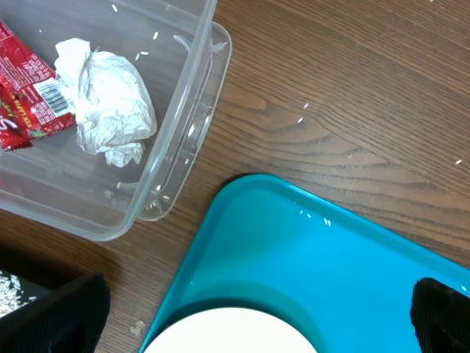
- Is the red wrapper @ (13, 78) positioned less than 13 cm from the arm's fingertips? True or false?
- false
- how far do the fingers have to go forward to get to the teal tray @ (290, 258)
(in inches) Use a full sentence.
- Depth-wise, along the approach, the teal tray @ (290, 258) lies in front of the fingers by 6.7 in.
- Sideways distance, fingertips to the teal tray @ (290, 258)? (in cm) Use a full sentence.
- The TCP must translate sideways to align with the teal tray @ (290, 258), by 2.8 cm to the right.
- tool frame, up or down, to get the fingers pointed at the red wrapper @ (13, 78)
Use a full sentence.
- In the gripper's frame, pointing straight at the red wrapper @ (13, 78) requires the gripper to move up.
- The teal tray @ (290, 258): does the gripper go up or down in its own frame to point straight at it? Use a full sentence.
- To aim directly at the teal tray @ (290, 258), the end effector must shift, in its own frame, down.
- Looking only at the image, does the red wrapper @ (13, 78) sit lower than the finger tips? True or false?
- False.
